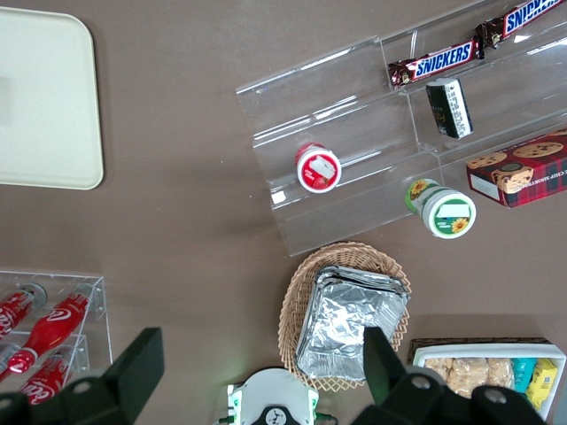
how far between pixel (135, 96) and pixel (250, 181)
A) 79 millimetres B) 366 millimetres C) 220 millimetres D) 132 millimetres
C) 220 millimetres

pixel (267, 386) vs pixel (135, 96), which is further away
A) pixel (267, 386) B) pixel (135, 96)
A) pixel (267, 386)

Tell me the distance from the viewpoint to pixel (192, 287).
A) 340 millimetres B) 650 millimetres
B) 650 millimetres

Can you tell how far pixel (250, 181) is from the camera?
A) 331 millimetres B) 596 millimetres
B) 596 millimetres

Tell me how far into the scene pixel (274, 148) sits, measured from the camera.
A) 822 millimetres B) 572 millimetres
B) 572 millimetres

